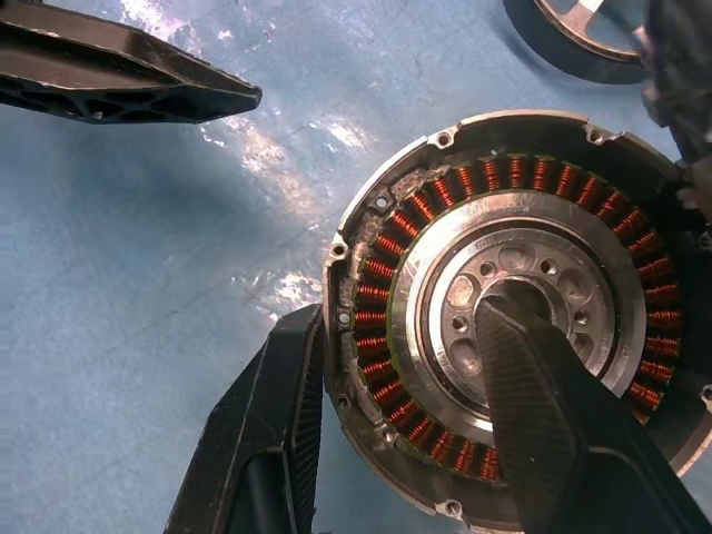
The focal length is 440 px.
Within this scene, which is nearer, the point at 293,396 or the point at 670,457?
the point at 293,396

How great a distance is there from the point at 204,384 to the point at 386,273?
0.07m

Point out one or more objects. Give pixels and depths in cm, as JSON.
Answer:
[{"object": "motor housing", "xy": [517, 258], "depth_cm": 10.5}]

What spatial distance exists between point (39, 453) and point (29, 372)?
26 mm

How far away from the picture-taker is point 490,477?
0.10 metres

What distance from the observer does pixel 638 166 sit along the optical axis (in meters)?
0.10

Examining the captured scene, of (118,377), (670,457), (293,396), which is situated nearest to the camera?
(293,396)

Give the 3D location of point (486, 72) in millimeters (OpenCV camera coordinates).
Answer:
(49, -70, 159)

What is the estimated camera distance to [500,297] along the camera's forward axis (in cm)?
10.3

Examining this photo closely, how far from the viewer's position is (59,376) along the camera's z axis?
0.14 meters

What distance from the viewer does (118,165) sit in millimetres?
160

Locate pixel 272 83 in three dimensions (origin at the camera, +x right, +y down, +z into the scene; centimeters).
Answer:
(-2.9, -6.7, 16.1)

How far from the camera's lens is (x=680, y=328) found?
0.10m

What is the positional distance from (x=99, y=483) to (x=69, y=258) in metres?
0.07

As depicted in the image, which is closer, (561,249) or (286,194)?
(561,249)

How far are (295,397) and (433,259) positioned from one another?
5.4 cm

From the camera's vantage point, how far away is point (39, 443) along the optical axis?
0.14m

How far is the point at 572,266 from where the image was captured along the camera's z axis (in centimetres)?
10.4
